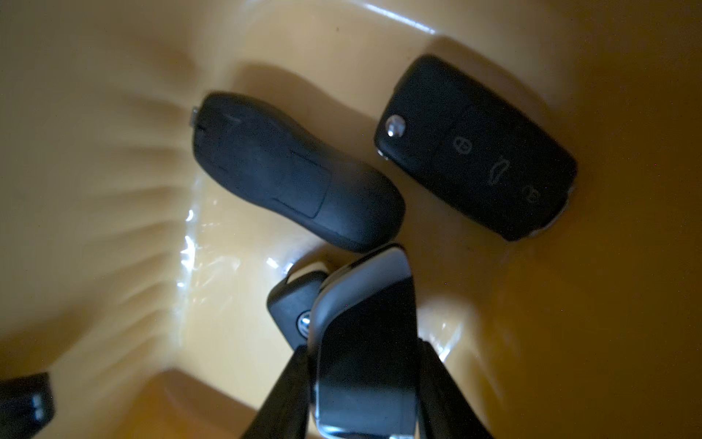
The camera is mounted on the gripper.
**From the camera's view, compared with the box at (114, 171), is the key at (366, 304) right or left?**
right

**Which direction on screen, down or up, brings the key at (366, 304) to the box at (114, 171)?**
up

